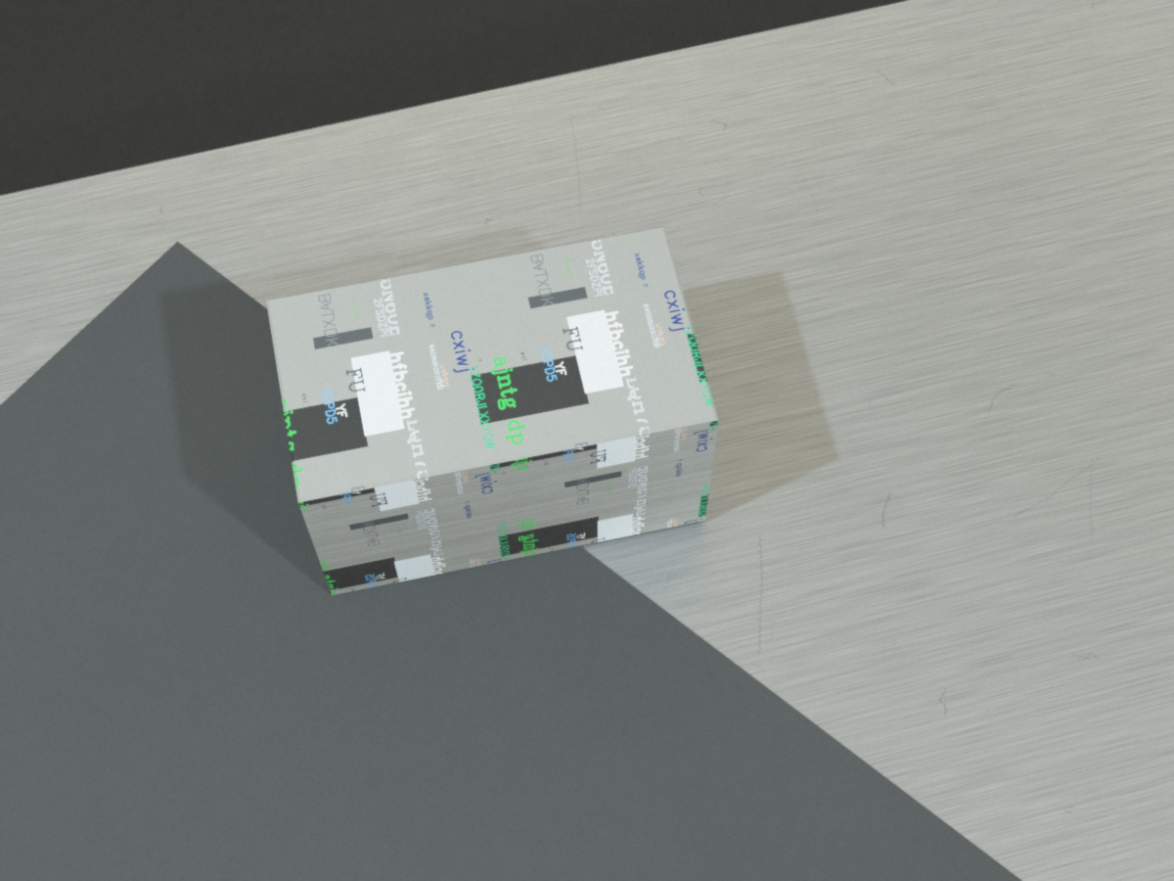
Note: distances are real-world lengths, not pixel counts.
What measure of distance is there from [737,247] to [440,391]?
6.13 inches

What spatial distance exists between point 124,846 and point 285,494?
0.123 meters

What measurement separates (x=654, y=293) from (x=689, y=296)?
8.9cm

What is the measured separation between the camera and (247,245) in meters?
0.640

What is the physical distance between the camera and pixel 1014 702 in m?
0.563

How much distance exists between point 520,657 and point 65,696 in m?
0.143

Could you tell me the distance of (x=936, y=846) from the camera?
542 mm

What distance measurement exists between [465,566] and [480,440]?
7.2cm

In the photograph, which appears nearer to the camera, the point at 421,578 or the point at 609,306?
the point at 609,306

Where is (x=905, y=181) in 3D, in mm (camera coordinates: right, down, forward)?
(115, -93, 650)

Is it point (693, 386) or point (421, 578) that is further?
point (421, 578)

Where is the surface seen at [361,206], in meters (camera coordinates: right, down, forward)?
(-0.081, -0.084, 0.647)

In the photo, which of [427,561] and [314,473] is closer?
[314,473]

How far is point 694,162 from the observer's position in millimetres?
654

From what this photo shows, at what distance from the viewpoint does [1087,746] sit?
0.557 m

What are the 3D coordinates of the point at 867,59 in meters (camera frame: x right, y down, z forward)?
(0.105, -0.143, 0.674)

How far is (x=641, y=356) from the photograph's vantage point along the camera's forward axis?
20.98 inches

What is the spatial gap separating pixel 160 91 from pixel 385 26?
0.732 ft

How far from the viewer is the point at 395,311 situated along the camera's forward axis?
0.540 metres

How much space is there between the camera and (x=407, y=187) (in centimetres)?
65.0

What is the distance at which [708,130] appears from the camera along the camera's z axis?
66.1 centimetres
